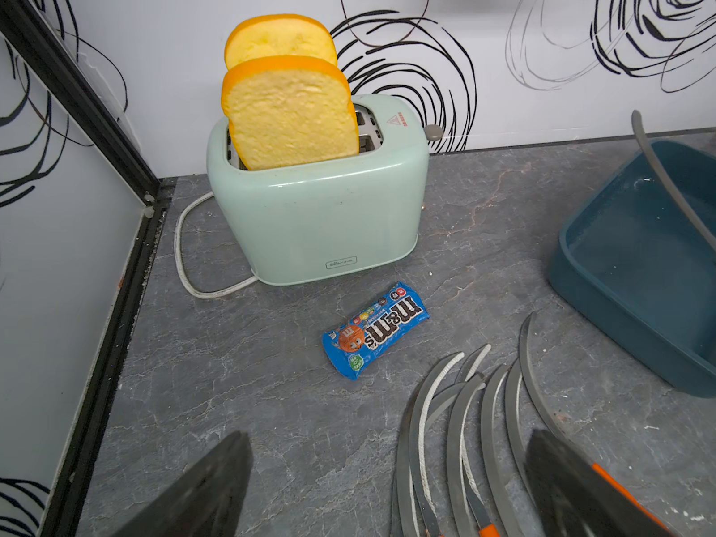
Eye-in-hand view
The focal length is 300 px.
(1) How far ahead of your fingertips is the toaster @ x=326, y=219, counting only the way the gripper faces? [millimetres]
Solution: Approx. 235 mm.
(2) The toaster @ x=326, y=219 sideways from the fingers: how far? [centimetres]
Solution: Close to 6.3 cm left.
